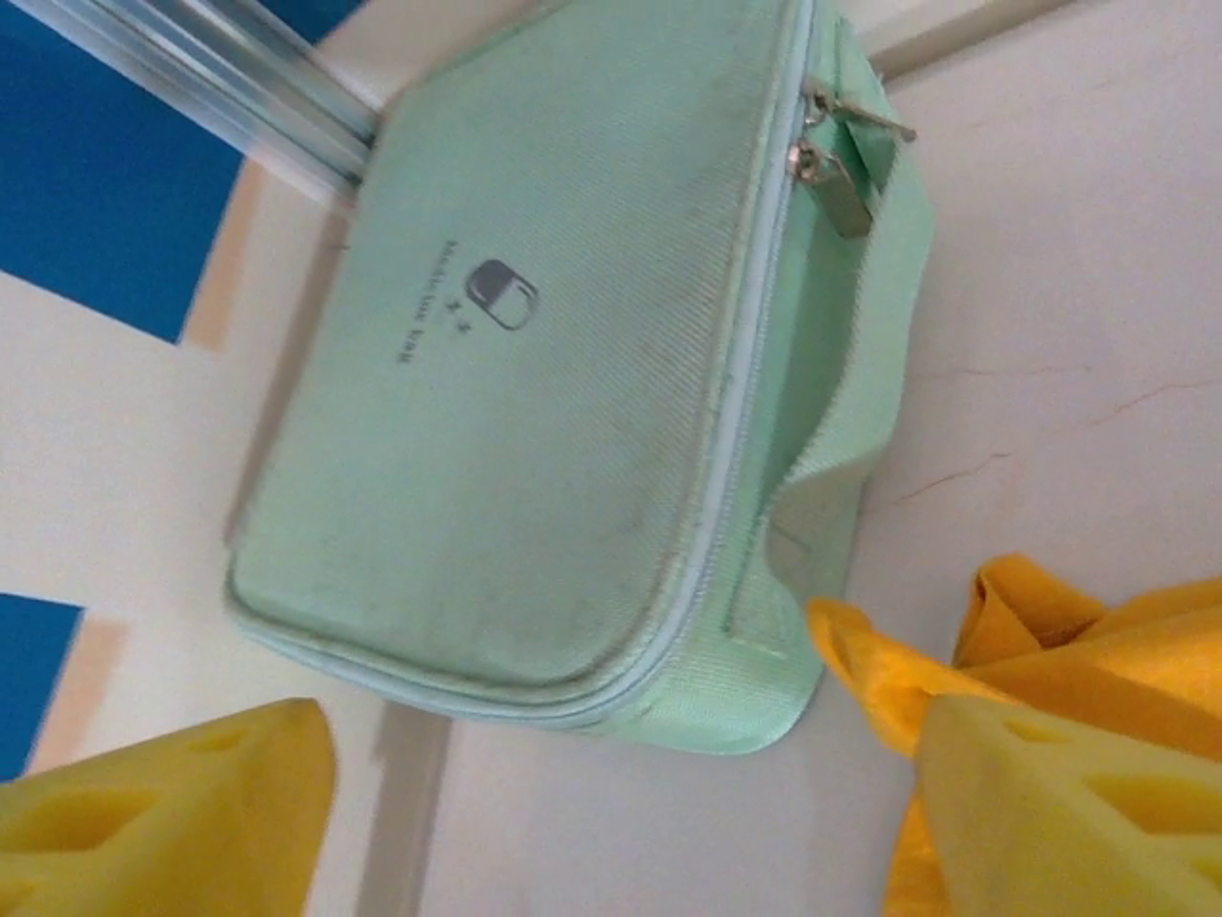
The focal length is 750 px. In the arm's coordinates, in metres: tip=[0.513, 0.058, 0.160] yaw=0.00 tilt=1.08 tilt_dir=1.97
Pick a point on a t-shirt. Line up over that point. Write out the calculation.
T-shirt: pixel (888, 669)
Going straight down, the gripper lands at: (806, 772)
Error right in the image ≈ 0.010 m
Error up in the image ≈ 0.020 m
Image right, in the arm's axes = (cos(yaw), sin(yaw)) = (cos(0.00), sin(0.00)) = (1.000, 0.000)
Image up, in the arm's axes = (-sin(yaw), cos(yaw)) = (0.000, 1.000)
Move = error right × image right + error up × image up = 0.010 × (1.000, 0.000) + 0.020 × (0.000, 1.000) = (0.010, 0.020) m
Target = tip + move = (0.513, 0.058) + (0.010, 0.020) = (0.523, 0.078) m
Length of the move = √(0.010² + 0.020²) = 0.022 m
Lined up already (within 0.02 m)? 0.022 ≥ 0.02, so no
